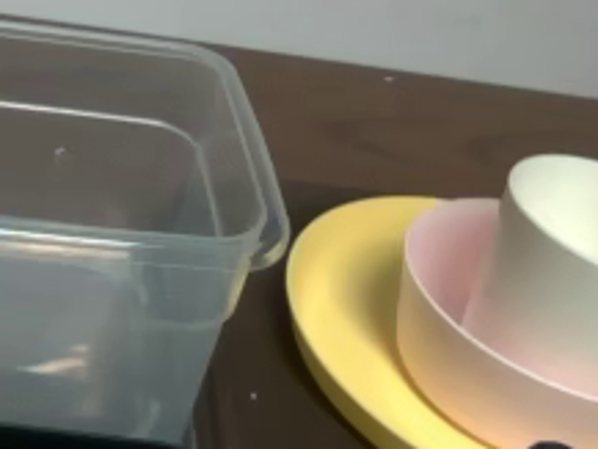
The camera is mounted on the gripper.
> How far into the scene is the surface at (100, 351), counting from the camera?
about 26.2 cm
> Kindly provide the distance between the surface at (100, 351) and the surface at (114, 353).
about 0.4 cm
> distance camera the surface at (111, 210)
about 37.1 cm
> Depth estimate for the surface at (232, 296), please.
about 25.4 cm
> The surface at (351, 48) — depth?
about 63.4 cm
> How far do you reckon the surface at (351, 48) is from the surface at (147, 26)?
about 14.1 cm
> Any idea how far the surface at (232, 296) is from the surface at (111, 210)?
about 13.4 cm
